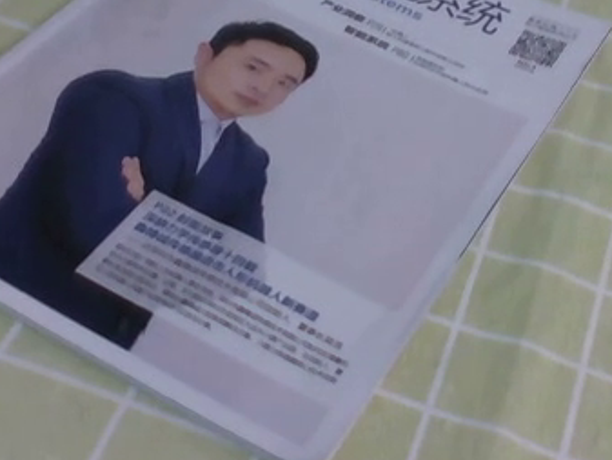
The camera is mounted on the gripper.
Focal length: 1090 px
**Question:** How far away does the spot at (476, 231) sit from the point where this was shot (inches)? Leave out the unit.
**Answer:** 17.3

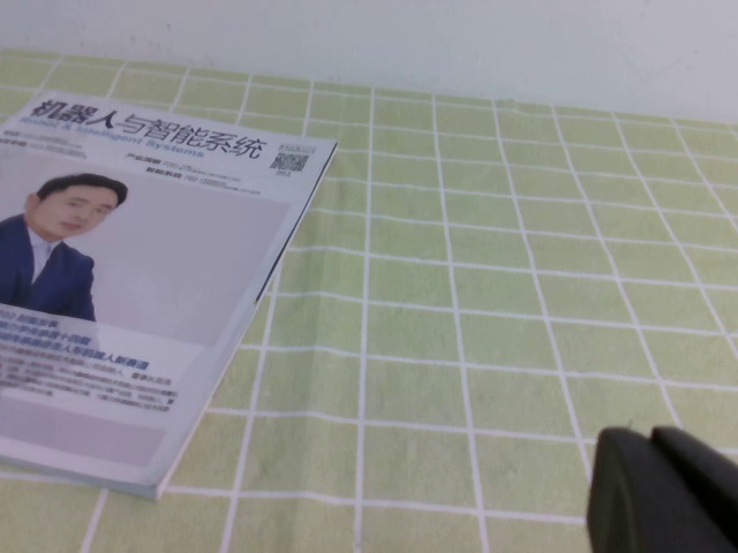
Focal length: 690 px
**Question:** How far away does the magazine near (138, 266) sit from the point where this was shot (inches)? Leave out the unit.
**Answer:** 14.4

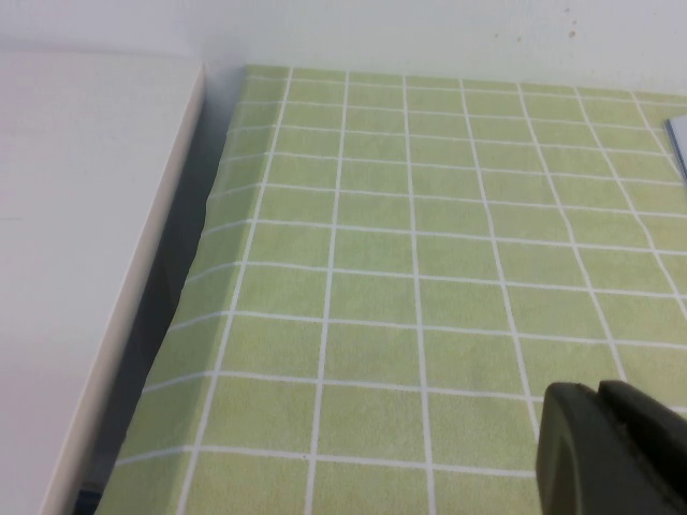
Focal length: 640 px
**Question:** How far away does the spot at (645, 361) sit from the point where this was shot (inches)? Leave out the unit.
**Answer:** 12.2

